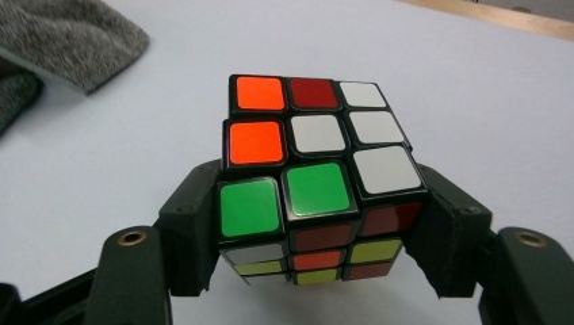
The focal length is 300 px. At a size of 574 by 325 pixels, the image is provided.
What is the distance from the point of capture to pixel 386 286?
13.6 cm

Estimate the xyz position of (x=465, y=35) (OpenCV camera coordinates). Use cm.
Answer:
(16.4, -11.6, 26.8)

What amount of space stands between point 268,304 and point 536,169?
172 millimetres

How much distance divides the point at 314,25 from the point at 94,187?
23.7 cm

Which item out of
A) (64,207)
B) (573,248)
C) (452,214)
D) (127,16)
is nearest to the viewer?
(452,214)

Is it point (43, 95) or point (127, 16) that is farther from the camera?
point (127, 16)

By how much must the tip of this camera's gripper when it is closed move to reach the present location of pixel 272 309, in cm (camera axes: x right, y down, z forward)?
(-1.5, 6.0, 1.9)

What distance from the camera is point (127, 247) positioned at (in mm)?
61

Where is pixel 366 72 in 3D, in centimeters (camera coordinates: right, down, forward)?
(6.5, -7.3, 23.8)

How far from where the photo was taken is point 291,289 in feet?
0.450

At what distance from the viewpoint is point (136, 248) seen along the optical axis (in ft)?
0.198

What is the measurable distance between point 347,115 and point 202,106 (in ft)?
0.497

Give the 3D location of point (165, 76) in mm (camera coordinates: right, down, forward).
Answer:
(-100, -71, 244)

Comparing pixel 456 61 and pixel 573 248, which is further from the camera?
pixel 456 61

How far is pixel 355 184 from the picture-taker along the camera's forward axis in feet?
0.258

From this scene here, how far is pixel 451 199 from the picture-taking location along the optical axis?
74 mm

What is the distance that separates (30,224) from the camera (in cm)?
16.4

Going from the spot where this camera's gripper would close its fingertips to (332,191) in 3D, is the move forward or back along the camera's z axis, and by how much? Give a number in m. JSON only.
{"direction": "back", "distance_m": 0.034}

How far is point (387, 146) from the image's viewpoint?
0.286 ft

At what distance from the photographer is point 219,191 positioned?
0.082m

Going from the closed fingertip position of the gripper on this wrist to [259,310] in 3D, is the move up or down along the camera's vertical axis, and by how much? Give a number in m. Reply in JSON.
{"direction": "down", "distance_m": 0.060}

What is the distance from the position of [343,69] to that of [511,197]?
0.146 meters

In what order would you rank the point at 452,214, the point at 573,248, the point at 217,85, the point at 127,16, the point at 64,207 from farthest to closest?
the point at 127,16, the point at 217,85, the point at 64,207, the point at 573,248, the point at 452,214

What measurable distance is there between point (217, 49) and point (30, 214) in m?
0.186

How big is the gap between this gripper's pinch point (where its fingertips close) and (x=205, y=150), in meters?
0.101

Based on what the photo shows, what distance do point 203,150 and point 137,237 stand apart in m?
0.130

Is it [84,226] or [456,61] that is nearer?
[84,226]
